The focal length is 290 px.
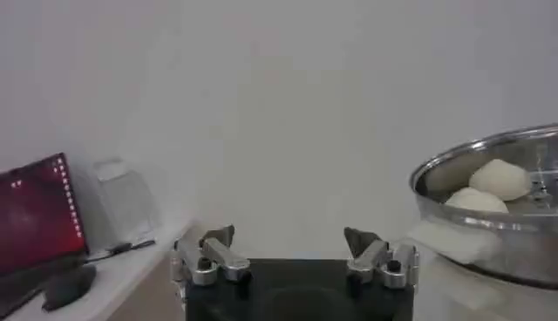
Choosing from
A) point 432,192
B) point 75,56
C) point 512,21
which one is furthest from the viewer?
point 75,56

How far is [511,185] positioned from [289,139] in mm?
408

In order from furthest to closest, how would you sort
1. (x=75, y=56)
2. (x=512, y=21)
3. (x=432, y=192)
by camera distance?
(x=75, y=56) > (x=512, y=21) > (x=432, y=192)

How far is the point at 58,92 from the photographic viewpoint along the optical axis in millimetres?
686

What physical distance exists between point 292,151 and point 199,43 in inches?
12.59

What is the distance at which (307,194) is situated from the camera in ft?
2.239

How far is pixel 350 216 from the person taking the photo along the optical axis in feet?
2.243

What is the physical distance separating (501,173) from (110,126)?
787mm

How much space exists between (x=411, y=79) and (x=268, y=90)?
1.016 feet

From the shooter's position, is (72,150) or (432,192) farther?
(72,150)

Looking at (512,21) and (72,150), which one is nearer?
(512,21)

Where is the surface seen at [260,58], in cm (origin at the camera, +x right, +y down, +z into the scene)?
(-3.7, -22.5, 63.3)

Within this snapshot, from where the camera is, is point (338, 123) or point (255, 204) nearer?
point (338, 123)

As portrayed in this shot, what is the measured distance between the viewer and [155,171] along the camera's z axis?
704 mm

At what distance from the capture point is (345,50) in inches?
24.09

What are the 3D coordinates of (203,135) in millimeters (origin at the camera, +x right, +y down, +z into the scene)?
(-173, -59, 677)

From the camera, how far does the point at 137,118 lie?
0.682 m

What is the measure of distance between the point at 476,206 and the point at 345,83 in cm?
36.6

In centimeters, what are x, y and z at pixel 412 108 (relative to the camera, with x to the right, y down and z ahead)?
(29.5, -11.3, 62.2)

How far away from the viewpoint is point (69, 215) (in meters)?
0.687

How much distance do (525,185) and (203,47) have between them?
63.6 centimetres

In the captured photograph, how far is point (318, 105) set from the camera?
2.105 feet

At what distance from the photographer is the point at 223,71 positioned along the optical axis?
0.646 m
